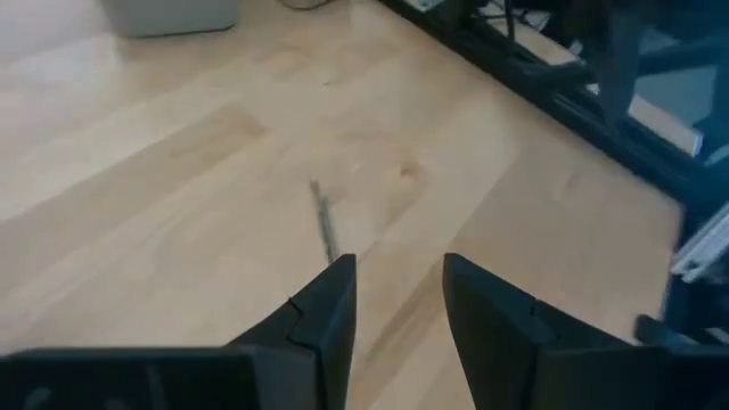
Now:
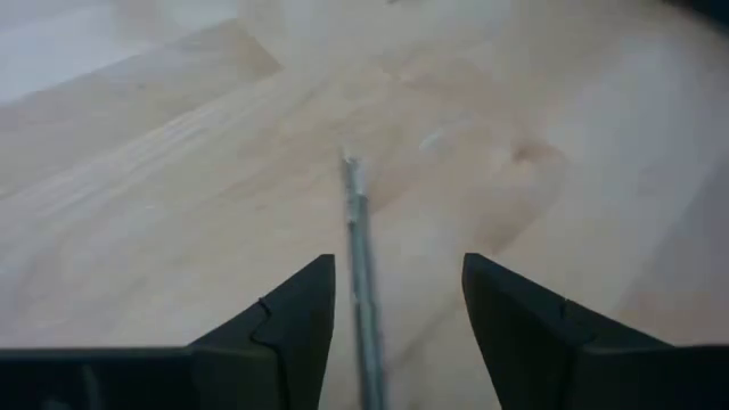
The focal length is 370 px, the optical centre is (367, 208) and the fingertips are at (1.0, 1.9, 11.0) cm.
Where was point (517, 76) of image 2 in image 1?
[402, 126]
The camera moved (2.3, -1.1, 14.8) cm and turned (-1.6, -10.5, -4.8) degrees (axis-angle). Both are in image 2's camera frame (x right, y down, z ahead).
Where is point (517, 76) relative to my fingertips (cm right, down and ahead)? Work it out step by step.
Same point in image 1: (402, 126)
Lens distortion: small
With the camera's turn undone = (402, 126) rotated by (1.6, 10.5, 4.8) degrees = (480, 118)
Shift in y = 118 − 76 = 42 px
Pixels from centre = 118 − 208 = -90 px
Depth = (focal length × move down − pixels from centre × move ahead) / shift = (370 × (-1.1) − (-90) × 14.8) / 42 = (-407 − (-1332)) / 42 = 925 / 42 = 22.0 cm
Right of the camera = (x − centre x) × depth / focal length = (517 − 367) × 22.0 / 370 = 8.9 cm
Down from the camera = (y − centre y) × depth / focal length = (76 − 208) × 22.0 / 370 = -7.8 cm
From the fingertips = (right, down, depth) − fingertips = (8.9, -7.8, 22.0) − (1.0, 1.9, 11.0) = (7.9, -9.7, 11.0) cm
Between the fingers? no
